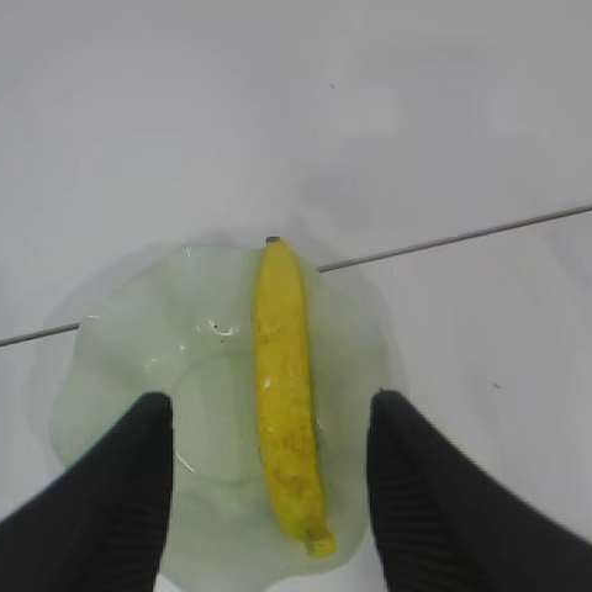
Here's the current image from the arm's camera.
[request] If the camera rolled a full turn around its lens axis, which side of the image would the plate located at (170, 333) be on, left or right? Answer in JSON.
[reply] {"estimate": "left"}
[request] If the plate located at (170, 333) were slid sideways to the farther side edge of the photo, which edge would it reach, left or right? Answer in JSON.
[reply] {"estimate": "right"}
